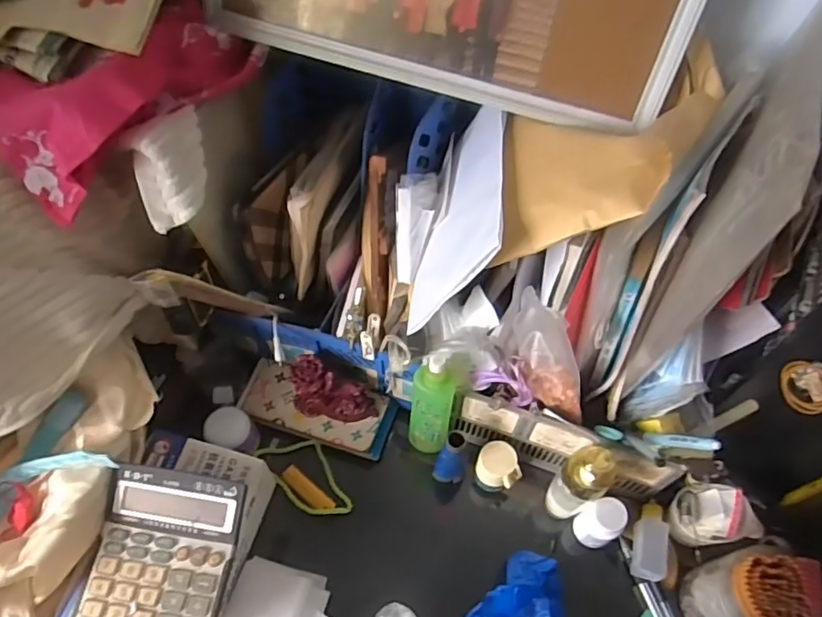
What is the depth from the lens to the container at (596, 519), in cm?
65.2
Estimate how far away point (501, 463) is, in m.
0.65
